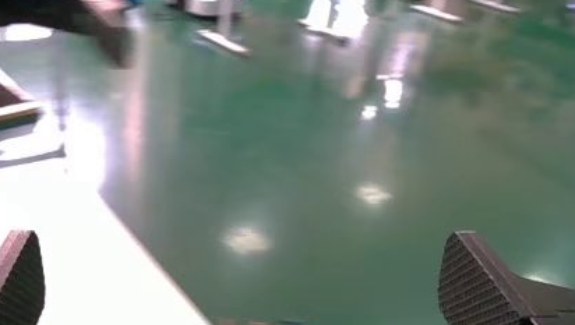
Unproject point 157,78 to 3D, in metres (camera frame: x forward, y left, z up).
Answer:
(3.283, 0.715, 0.453)

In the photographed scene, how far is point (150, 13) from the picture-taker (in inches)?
171.63

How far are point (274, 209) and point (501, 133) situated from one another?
1.45 meters

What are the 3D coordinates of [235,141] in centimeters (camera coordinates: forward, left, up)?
(273.2, 24.2, 9.1)

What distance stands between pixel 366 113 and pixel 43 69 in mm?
1618

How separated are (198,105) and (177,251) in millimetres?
1216

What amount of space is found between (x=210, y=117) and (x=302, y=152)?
0.51m

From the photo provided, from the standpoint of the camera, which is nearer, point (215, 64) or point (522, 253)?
point (522, 253)

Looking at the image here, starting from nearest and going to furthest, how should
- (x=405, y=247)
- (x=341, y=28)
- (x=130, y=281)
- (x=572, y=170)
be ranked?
1. (x=130, y=281)
2. (x=405, y=247)
3. (x=572, y=170)
4. (x=341, y=28)

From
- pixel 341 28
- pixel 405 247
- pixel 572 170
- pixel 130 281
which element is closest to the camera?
pixel 130 281

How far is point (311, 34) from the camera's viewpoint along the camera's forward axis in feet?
13.89

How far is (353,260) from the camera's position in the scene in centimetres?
207.6

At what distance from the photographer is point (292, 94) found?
3276 millimetres

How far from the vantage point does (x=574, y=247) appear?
7.752ft

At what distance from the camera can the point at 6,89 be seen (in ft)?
6.09

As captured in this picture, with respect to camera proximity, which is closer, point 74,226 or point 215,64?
point 74,226

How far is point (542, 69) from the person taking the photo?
4123 millimetres

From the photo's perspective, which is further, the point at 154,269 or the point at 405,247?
the point at 405,247

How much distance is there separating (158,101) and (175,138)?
42.8 cm

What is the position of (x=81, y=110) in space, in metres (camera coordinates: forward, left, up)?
(2.834, 0.987, 0.249)

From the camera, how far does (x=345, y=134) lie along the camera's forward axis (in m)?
2.91

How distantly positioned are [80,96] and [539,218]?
213.7 centimetres

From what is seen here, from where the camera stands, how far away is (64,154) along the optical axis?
5.686 ft
